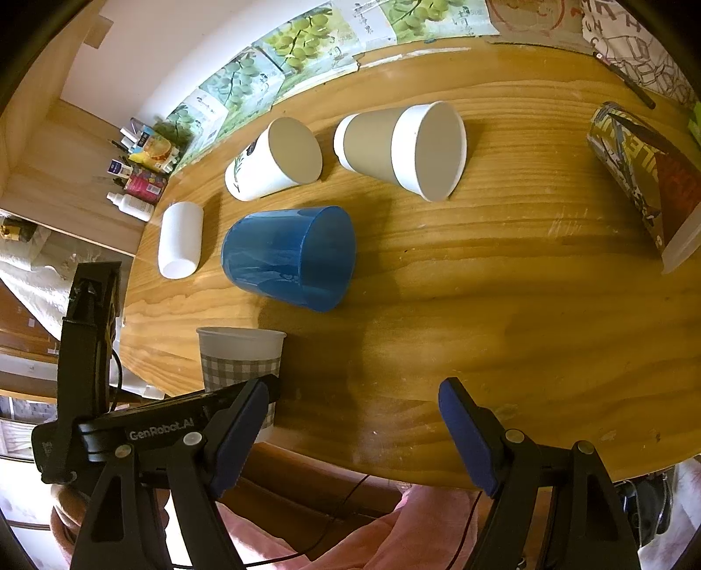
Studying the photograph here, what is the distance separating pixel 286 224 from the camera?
0.164m

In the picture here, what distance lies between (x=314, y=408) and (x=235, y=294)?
145mm

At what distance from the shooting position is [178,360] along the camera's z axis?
29.8cm

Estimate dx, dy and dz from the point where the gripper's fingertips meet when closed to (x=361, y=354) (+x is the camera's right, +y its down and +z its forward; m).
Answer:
(0.004, -0.005, 0.060)

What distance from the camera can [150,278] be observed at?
15.65 inches

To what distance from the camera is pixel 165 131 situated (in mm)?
422

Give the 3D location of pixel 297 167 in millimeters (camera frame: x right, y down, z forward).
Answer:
(-50, -124, 211)

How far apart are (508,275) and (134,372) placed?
586 millimetres

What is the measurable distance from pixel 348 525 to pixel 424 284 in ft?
3.330

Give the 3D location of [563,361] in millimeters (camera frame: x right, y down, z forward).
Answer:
(129, 32, 129)

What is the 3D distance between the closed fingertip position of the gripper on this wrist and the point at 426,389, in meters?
0.060

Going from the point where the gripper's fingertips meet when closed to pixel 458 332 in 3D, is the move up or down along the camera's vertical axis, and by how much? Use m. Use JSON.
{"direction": "up", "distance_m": 0.022}

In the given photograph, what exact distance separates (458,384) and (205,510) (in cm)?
10.1

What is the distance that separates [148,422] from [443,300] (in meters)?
0.182

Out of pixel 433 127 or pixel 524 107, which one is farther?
pixel 524 107

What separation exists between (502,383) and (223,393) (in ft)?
0.534

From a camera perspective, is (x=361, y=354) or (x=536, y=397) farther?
(x=361, y=354)

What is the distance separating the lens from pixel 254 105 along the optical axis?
35.8 centimetres

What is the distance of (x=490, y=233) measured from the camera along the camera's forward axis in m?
0.163

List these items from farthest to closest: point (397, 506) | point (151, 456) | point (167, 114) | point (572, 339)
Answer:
point (397, 506)
point (167, 114)
point (572, 339)
point (151, 456)

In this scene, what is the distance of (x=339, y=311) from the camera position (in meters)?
0.203

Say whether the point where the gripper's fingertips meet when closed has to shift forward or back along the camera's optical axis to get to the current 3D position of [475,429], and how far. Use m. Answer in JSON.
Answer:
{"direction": "back", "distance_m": 0.051}

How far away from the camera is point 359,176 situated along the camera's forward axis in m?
0.220

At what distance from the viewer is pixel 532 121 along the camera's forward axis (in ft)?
0.510

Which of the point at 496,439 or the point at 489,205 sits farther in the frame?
the point at 489,205

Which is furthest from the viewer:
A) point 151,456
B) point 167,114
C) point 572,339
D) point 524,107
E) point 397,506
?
point 397,506

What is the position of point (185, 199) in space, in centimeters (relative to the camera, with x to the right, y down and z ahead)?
(-30.0, -19.5, 38.5)
